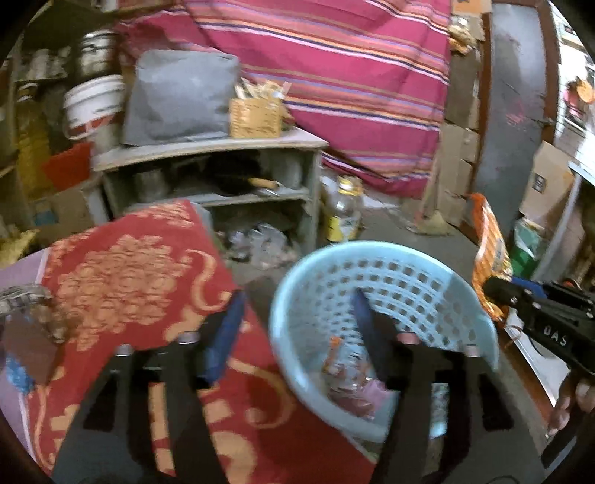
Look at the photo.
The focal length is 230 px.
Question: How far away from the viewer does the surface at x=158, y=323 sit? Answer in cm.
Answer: 19.0

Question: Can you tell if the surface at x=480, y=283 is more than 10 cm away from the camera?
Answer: Yes

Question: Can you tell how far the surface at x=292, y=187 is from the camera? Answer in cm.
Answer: 79.3

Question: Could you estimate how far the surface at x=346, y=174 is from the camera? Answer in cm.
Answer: 120.6

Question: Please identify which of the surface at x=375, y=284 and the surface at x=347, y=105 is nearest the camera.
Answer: surface at x=375, y=284

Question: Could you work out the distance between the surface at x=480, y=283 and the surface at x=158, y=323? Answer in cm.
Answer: 30.0

